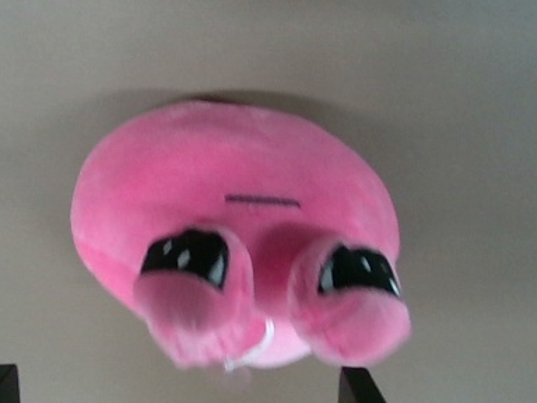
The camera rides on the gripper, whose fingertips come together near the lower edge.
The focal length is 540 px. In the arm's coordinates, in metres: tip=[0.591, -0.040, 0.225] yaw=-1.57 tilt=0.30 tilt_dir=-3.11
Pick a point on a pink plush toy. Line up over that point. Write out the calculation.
Pink plush toy: at (228, 221)
Going straight down, the gripper lands at: (182, 333)
Offset right in the picture ≈ 0.019 m
Offset up in the picture ≈ 0.014 m
Picture right, in the arm's axes = (cos(yaw), sin(yaw)) = (cos(-1.57), sin(-1.57)) = (0.001, -1.000)
Picture up, in the arm's axes = (-sin(yaw), cos(yaw)) = (1.000, 0.001)
Move = offset right × picture right + offset up × picture up = 0.019 × (0.001, -1.000) + 0.014 × (1.000, 0.001) = (0.014, -0.019) m
Goal = tip + move = (0.591, -0.040) + (0.014, -0.019) = (0.605, -0.059) m
Distance to move = √(0.014² + (-0.019)²) = 0.024 m
Lined up before moving (within 0.02 m)? 0.024 ≥ 0.02, so no
